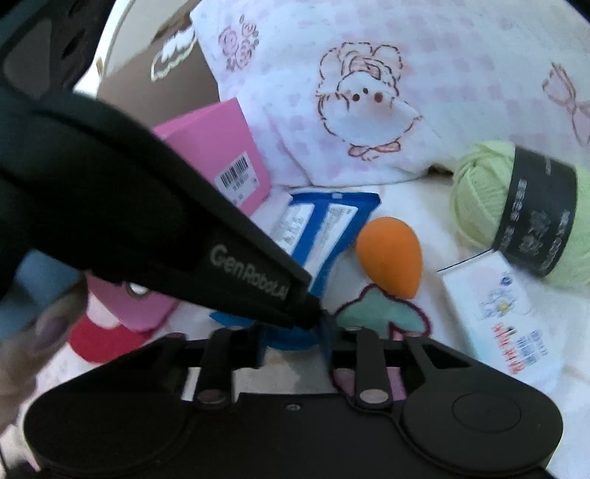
<question>Tell me the distance from the camera to the spot at pixel 242,86.</question>
<answer>Maybe 28.2 centimeters.</answer>
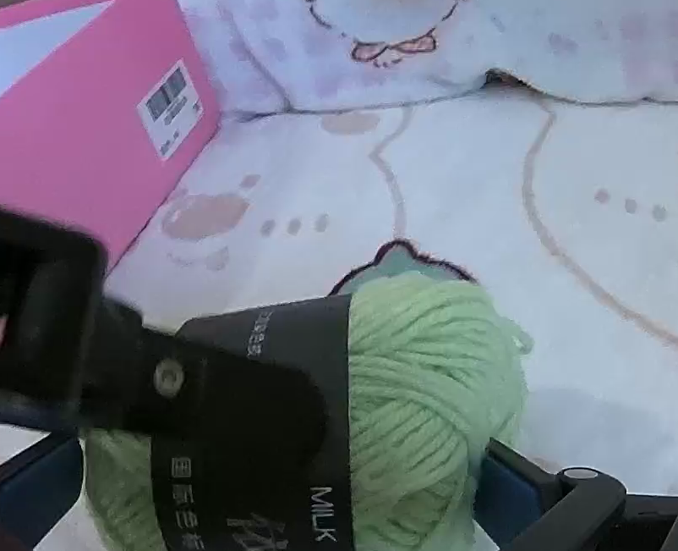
<question>Tell me the distance from the camera to the spot at pixel 30,317.</question>
<answer>Maybe 5.9 centimeters.</answer>
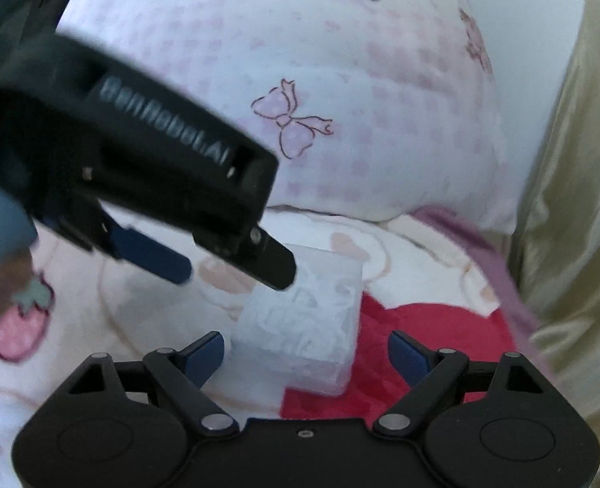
<question>Tell me the distance from the camera to the spot at pixel 348,341.</question>
<answer>Maybe 13.8 centimeters.</answer>
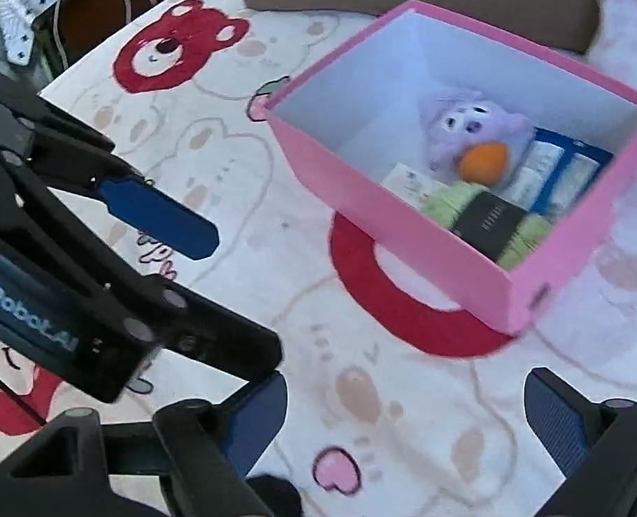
<question>Tell me the distance from the camera to the spot at pixel 567,320.</question>
<answer>Maybe 37.9 centimeters.</answer>
